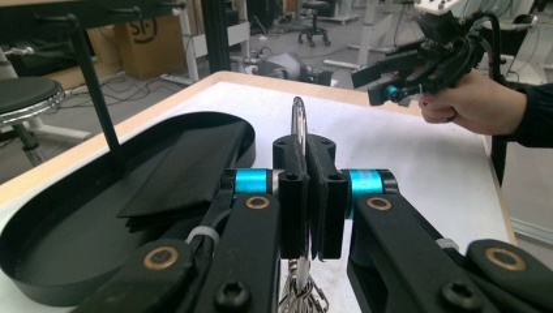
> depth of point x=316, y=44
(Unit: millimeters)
approx. 3464 mm
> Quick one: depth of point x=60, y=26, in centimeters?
approx. 23.7 cm
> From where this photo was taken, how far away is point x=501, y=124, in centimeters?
approx. 33.6 cm
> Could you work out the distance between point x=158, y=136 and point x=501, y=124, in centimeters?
approx. 44.5 cm
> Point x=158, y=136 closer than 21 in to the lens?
yes
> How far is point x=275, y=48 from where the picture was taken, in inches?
approx. 128.8 in
